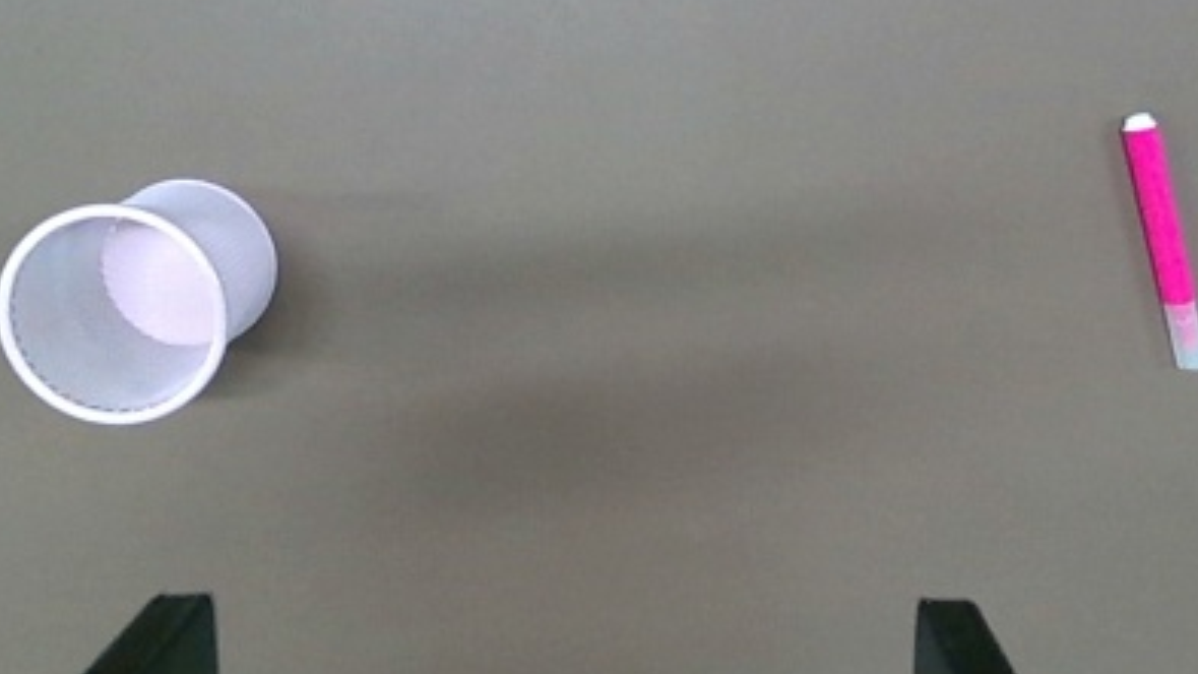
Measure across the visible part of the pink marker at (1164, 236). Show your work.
True size ≈ 13.3 cm
Opposite edges: (1136, 114), (1194, 366)
Apparent size = sqrt((1194 - 1136)^2 + (366 - 114)^2) = 259 px
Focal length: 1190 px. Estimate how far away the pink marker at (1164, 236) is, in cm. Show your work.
Distance = focal length * true size / apparent size = 1190 * 13.3 / 259 = 61.1 cm
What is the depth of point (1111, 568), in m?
0.61
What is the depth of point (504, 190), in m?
0.56
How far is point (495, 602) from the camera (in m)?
0.59
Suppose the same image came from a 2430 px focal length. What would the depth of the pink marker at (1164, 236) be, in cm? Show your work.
Distance = focal length * true size / apparent size = 2430 * 13.3 / 259 = 124.8 cm
